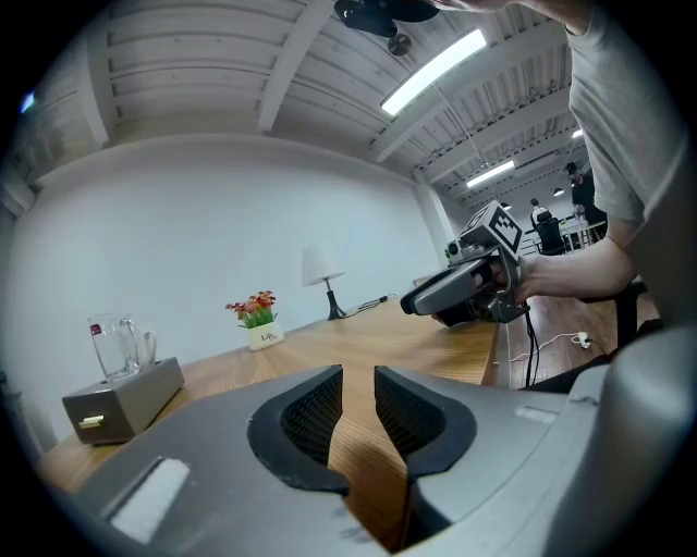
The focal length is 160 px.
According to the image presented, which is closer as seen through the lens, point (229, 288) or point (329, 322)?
point (329, 322)

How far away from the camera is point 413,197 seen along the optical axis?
2621 mm

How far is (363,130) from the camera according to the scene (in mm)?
1756

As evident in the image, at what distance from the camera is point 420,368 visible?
166 millimetres

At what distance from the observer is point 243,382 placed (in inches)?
9.59

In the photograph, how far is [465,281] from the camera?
17.0 centimetres

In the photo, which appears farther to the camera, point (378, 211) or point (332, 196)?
point (378, 211)

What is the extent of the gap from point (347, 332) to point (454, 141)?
3600mm

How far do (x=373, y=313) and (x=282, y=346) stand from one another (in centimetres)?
33.5

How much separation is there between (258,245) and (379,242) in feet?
4.262

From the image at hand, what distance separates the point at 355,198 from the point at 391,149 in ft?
3.223

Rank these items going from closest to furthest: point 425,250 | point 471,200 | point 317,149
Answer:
point 317,149 < point 425,250 < point 471,200

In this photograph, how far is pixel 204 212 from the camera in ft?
3.166

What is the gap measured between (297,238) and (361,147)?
5.963 ft

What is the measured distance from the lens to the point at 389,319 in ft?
1.472

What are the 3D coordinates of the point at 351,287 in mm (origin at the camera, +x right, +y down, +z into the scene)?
(5, 76, 1568)

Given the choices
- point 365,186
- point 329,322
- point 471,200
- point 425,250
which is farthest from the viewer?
point 471,200

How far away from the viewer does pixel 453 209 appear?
3446mm

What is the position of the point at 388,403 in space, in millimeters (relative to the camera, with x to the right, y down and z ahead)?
(23, 76, 86)

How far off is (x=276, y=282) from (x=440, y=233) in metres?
2.635

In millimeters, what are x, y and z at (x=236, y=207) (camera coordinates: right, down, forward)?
(-923, -592, 1115)

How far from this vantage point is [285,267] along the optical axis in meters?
1.269

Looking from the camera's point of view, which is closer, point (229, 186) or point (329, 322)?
point (329, 322)
